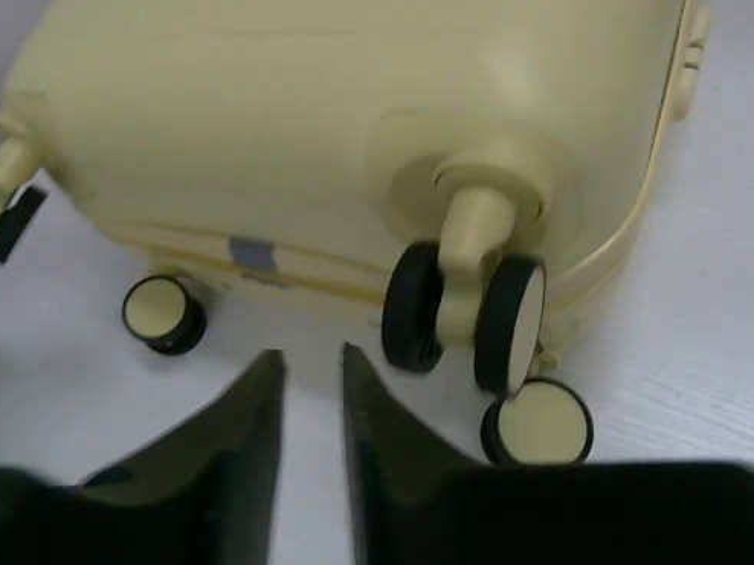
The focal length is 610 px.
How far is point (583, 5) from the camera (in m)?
0.210
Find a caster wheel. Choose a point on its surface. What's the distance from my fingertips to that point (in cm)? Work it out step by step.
Where the fingertips would meet: at (313, 360), depth: about 14.9 cm
Caster wheel: at (411, 345), depth: about 21.2 cm
Forward = object depth - fingertip depth = 21.2 - 14.9 = 6.3 cm
Right of the fingertips: about 3.2 cm
Down from the fingertips: about 0.3 cm
Total distance = sqrt(forward^2 + right^2 + down^2) = sqrt(6.3^2 + 3.2^2 + 0.3^2) = 7.1 cm
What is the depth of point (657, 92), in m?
0.226
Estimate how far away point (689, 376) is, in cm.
34.8
